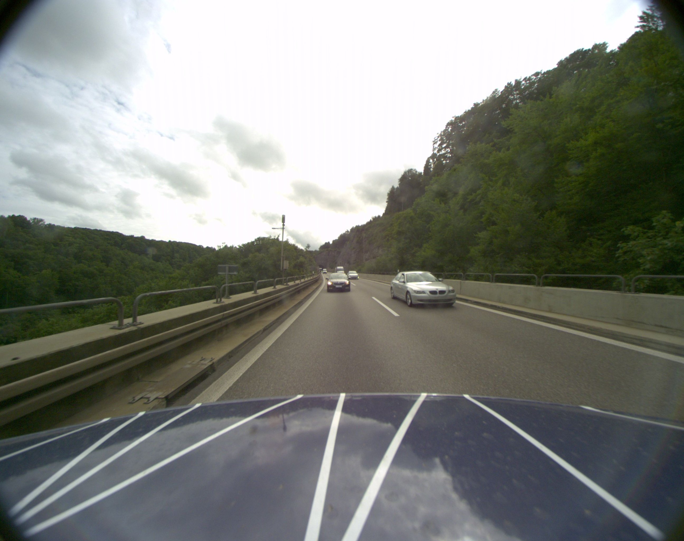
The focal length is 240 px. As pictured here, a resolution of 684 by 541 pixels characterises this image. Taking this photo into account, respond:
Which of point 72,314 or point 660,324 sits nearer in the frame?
point 660,324

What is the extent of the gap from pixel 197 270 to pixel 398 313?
66.9 meters

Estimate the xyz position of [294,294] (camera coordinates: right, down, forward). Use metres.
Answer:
(-2.63, 1.13, 13.01)

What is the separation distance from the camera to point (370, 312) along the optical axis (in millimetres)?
9497

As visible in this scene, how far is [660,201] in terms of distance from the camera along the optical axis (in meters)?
8.64

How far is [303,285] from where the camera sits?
16086 millimetres

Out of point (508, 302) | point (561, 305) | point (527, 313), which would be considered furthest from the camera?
point (508, 302)

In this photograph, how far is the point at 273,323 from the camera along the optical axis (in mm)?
7389

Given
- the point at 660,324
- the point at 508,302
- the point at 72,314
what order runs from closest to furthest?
the point at 660,324 < the point at 508,302 < the point at 72,314

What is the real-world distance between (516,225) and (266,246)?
74.1 m

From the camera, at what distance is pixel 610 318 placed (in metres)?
5.49

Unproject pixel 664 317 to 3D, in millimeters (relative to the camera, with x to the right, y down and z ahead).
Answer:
(6117, 843, 4574)

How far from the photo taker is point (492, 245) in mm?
15509

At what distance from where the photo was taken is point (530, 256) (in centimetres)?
1179

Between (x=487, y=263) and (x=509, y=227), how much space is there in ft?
9.07

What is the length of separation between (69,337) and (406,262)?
188 feet

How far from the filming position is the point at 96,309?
179 ft

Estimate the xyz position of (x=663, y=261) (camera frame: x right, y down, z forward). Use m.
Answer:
(8.25, -0.29, 6.20)

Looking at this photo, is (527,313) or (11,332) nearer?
(11,332)

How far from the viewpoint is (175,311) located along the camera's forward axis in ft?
161

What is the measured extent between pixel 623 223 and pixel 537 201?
5.17 metres

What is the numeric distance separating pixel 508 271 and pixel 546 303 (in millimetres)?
5418
